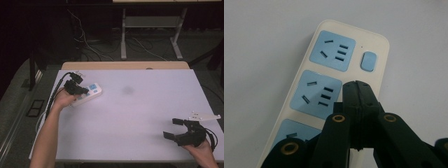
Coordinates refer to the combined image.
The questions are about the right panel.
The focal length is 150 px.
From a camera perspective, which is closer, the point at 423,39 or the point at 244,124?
the point at 244,124

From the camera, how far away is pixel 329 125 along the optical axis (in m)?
0.067

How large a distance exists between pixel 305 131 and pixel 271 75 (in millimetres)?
77

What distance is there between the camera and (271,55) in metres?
0.165

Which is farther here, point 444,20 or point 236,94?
point 444,20

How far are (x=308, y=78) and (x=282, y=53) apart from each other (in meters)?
0.061

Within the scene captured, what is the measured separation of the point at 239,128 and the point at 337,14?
0.161 meters

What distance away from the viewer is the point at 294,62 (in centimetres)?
16.4

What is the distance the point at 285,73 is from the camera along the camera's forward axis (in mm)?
160

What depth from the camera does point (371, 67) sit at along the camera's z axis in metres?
0.133

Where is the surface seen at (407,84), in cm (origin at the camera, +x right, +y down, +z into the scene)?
(7.7, 0.0, 16.1)

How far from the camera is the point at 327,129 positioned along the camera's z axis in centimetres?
6.4

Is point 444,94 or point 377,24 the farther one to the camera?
point 377,24

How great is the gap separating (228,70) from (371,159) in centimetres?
16.6

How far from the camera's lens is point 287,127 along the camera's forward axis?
0.375ft

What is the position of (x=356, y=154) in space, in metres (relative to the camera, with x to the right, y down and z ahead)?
(0.013, 0.043, 0.093)

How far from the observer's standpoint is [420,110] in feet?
0.502

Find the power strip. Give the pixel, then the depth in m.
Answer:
(332,80), 0.127 m
